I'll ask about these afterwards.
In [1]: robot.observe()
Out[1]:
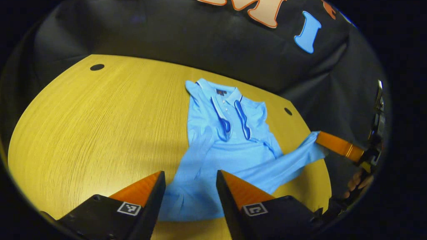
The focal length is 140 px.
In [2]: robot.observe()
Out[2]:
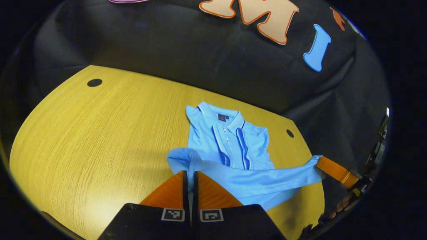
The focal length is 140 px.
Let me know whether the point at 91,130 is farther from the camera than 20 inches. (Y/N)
N
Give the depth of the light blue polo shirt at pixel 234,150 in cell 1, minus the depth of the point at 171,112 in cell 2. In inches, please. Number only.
-2.6
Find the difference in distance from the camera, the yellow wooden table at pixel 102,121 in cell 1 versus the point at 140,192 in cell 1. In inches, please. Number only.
4.2
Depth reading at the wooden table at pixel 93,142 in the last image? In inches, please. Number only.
7.0
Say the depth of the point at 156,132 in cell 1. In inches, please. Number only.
9.0
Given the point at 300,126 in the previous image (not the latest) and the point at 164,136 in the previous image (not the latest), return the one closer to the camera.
point at 164,136 in the previous image (not the latest)
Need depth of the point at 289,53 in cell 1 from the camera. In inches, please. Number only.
17.3
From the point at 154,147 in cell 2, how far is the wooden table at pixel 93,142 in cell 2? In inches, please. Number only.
5.1
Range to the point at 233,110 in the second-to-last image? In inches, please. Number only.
14.3
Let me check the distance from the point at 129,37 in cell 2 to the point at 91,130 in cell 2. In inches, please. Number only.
14.0
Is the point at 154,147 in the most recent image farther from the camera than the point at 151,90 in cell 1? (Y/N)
N
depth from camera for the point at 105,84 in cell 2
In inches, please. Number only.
11.9
